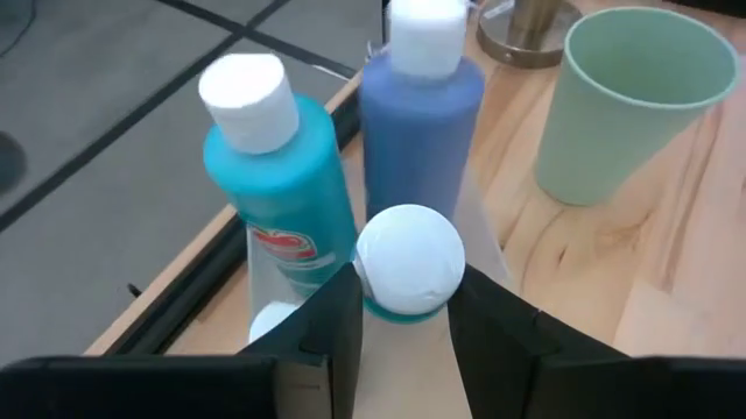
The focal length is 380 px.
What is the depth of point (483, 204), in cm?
27.6
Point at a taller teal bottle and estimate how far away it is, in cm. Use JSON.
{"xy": [283, 175], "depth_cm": 13.0}
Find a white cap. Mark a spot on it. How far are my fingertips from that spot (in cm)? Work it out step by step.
Where the fingertips would meet: pixel (410, 279), depth ≈ 11.0 cm
White cap: pixel (407, 258), depth ≈ 9.2 cm
Forward = object depth - fingertip depth = 9.2 - 11.0 = -1.8 cm
Right of the fingertips ≈ -0.2 cm
Down from the fingertips ≈ -0.8 cm
Total distance = sqrt(forward^2 + right^2 + down^2) = sqrt((-1.8)^2 + (-0.2)^2 + (-0.8)^2) = 2.0 cm
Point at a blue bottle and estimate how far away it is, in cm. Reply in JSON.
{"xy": [421, 111], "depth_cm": 12.7}
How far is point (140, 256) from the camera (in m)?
1.26
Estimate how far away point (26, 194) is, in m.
1.43
